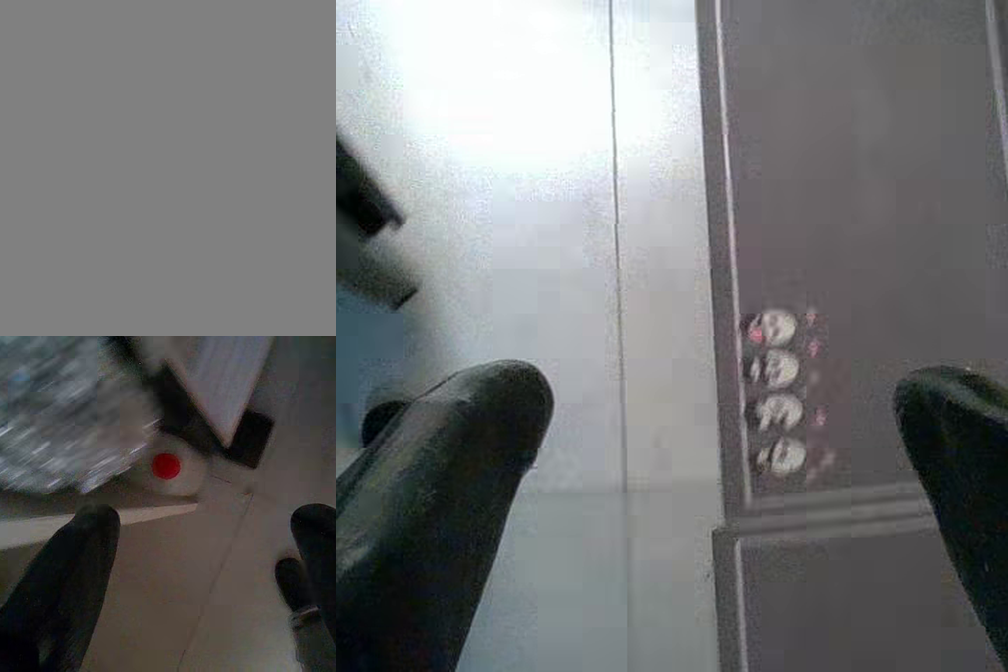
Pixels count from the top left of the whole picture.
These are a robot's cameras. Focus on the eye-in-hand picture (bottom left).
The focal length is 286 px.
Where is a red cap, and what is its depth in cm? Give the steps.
Location: (168, 465)
Endpoints: (152, 466), (180, 466)
Apparent size = 180 - 152 = 28 px
Physical size ≈ 5.1 cm
Distance from the camera = focal length * physical size / apparent size = 286 * 5.1 / 28 = 52.1 cm
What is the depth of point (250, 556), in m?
0.654
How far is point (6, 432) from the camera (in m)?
0.118
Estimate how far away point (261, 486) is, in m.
0.644
